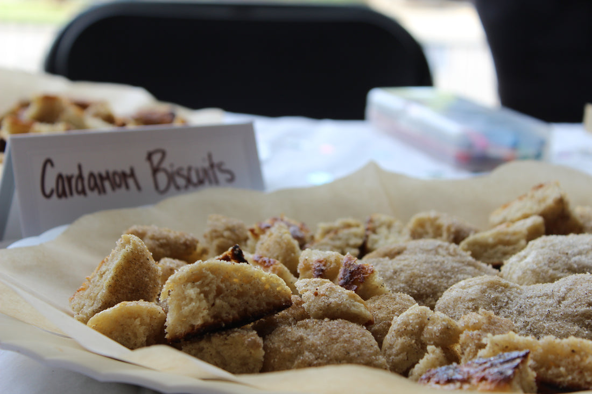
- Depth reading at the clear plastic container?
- 637 mm
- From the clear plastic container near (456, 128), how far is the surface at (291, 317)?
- 330 mm
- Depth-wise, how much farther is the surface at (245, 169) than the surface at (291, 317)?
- 168 mm
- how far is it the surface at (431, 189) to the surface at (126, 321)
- 228 mm
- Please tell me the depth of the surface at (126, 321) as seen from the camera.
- 334 mm
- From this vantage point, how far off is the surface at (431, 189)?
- 502 mm
